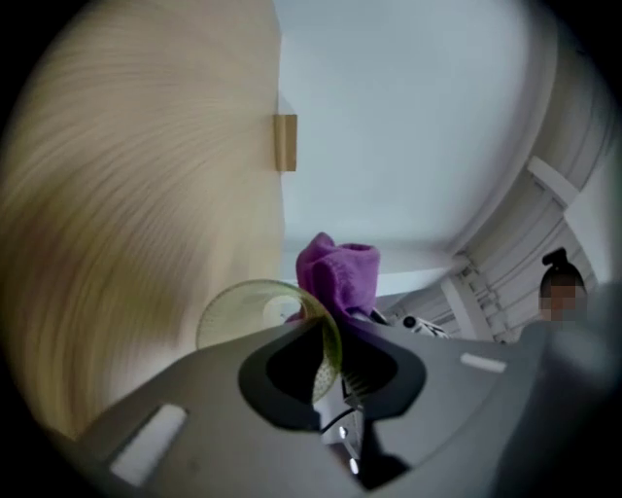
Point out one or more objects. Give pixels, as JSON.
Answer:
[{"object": "purple cloth", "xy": [339, 277]}, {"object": "translucent yellow-green mug", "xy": [256, 312]}]

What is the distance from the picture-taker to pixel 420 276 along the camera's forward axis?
3.962ft

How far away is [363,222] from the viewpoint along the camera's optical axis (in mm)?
992

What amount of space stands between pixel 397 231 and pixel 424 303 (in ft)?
6.204

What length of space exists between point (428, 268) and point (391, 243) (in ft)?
1.792

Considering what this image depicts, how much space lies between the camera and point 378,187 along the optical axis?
78.3 centimetres

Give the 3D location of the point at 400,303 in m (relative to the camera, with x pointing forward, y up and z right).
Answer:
(2.534, -1.111, 1.663)

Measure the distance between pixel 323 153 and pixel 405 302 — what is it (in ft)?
9.601

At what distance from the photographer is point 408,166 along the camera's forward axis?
2.211 feet

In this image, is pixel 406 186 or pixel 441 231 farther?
pixel 441 231

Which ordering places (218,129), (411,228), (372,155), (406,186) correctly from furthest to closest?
(411,228) → (406,186) → (372,155) → (218,129)

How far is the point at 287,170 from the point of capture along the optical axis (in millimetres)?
584

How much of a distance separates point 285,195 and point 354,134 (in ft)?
1.594

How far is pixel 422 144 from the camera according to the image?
0.569 meters

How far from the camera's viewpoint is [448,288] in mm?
1439

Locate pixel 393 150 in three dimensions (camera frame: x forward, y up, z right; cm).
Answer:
(61.5, 49.7, 39.2)

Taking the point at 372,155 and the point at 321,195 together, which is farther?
the point at 321,195

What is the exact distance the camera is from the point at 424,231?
42.16 inches
